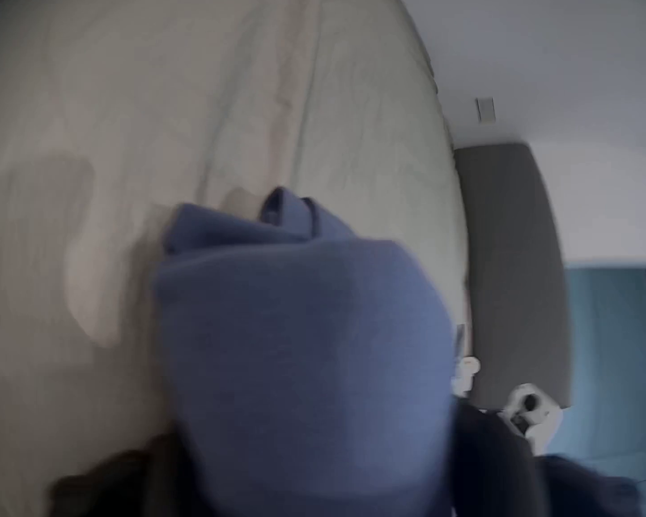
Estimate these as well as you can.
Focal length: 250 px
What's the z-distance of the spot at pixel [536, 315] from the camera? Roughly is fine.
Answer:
approx. 81 centimeters
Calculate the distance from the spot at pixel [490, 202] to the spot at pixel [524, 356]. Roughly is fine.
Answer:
approx. 80 centimeters
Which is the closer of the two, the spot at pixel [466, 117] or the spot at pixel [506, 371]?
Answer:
the spot at pixel [506, 371]
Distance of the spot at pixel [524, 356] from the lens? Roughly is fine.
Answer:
approx. 77 centimeters
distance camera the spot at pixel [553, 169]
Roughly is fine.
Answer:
approx. 104 centimeters
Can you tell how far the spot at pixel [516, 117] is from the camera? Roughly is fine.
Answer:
approx. 102 centimeters
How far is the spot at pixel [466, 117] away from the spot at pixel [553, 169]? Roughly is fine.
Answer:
approx. 61 centimeters
